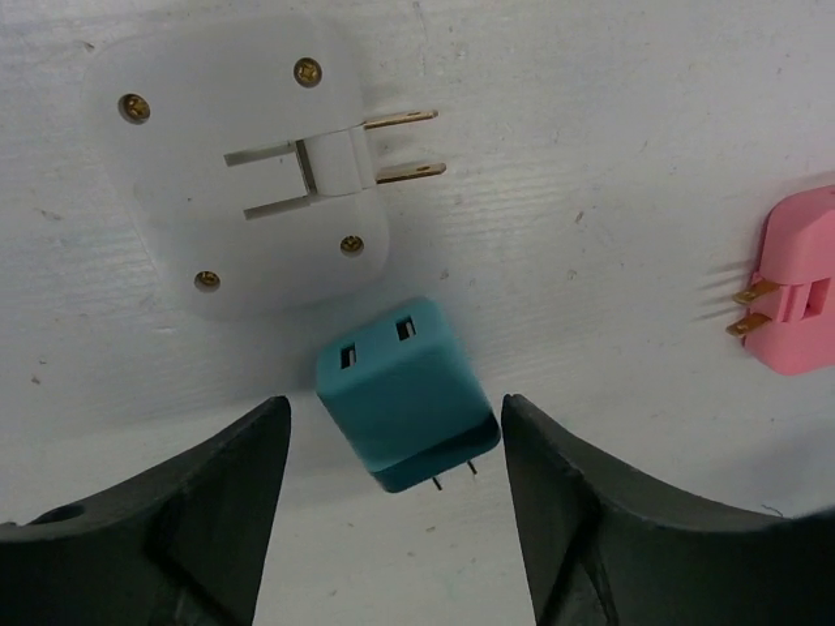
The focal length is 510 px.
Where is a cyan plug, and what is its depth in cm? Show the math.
Position in the image: (398, 387)
Endpoints: (365, 326), (441, 472)
Apparent size = sqrt((441 - 365)^2 + (472 - 326)^2) = 165 px
Physical size ≈ 4.7 cm
Distance = focal length * physical size / apparent size = 510 * 4.7 / 165 = 14.5 cm
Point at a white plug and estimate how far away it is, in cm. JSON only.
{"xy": [227, 127], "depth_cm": 10.8}
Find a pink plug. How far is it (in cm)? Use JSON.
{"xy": [789, 299], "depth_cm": 16.9}
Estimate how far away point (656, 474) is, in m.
0.22
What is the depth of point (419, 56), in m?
0.12
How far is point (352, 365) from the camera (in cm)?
13.7
